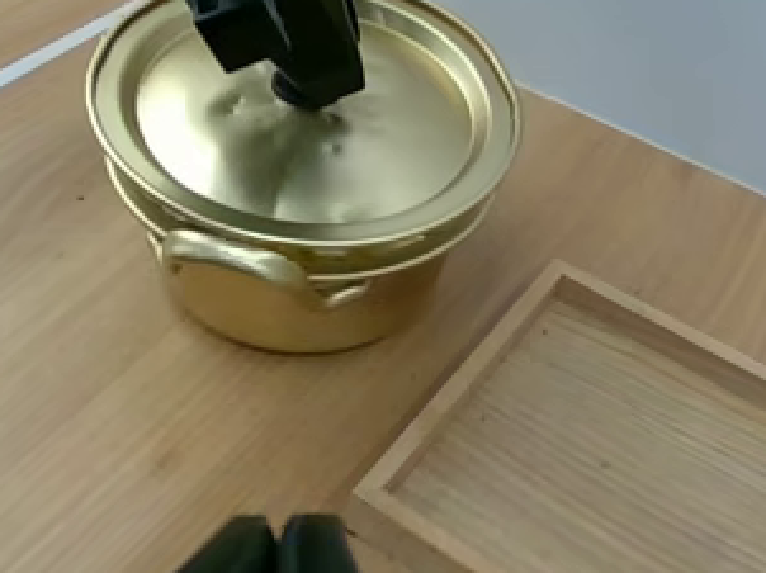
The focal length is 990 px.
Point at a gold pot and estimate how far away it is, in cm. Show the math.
Pixel: (300, 229)
Endpoints: (113, 178), (511, 156)
Apparent span = √((511 - 113)² + (178 - 156)²) = 399 px
True span ≈ 15.2 cm
Depth = focal length × true span / apparent span = 990 × 15.2 / 399 = 37.7 cm
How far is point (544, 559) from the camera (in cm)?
35.6
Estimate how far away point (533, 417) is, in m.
0.403
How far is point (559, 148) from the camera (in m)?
0.548
